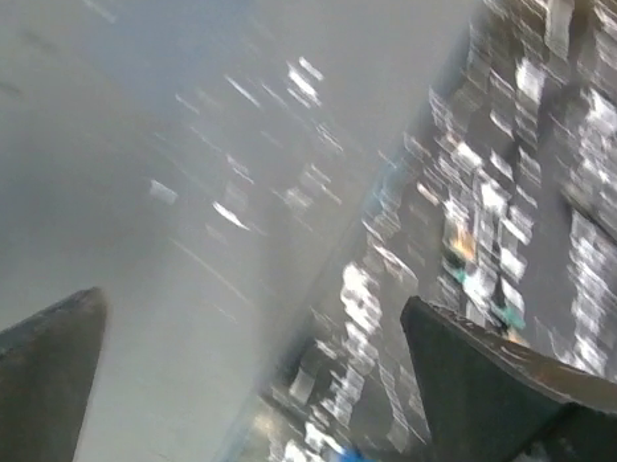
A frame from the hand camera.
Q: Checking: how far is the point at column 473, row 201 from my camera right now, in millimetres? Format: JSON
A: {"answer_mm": 425}
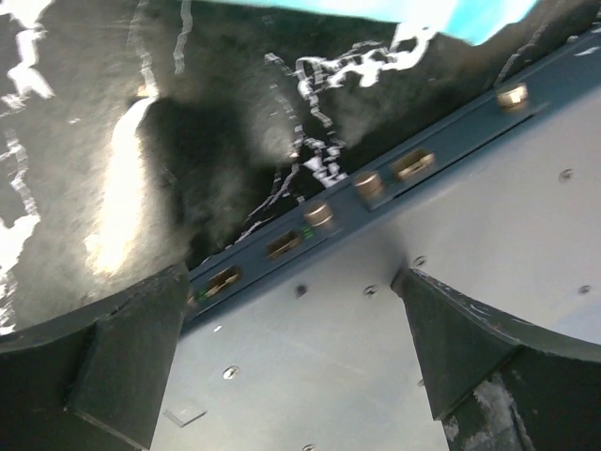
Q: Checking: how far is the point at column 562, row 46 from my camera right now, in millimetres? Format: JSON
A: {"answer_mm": 169}
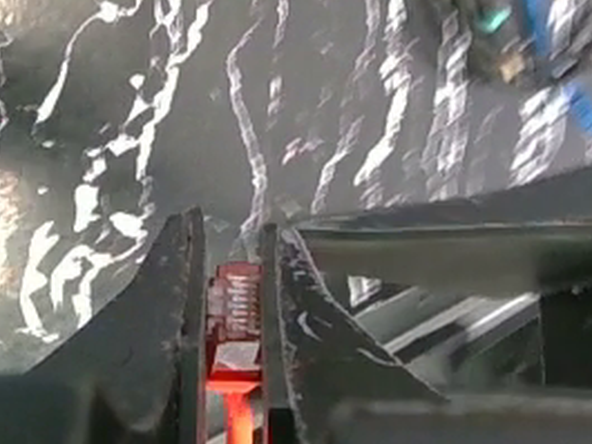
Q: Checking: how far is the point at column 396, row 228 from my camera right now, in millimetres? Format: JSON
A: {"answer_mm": 165}
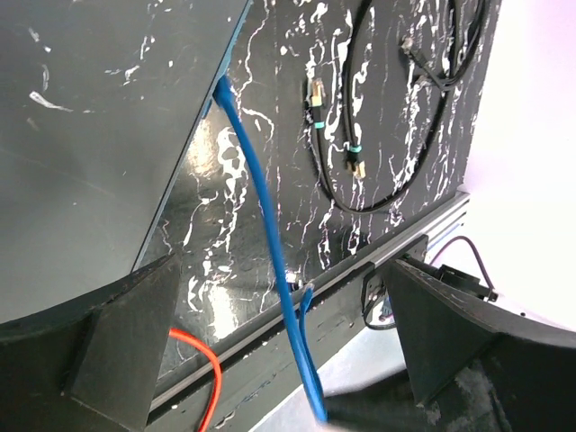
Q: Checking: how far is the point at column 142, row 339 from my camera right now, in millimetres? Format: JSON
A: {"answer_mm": 105}
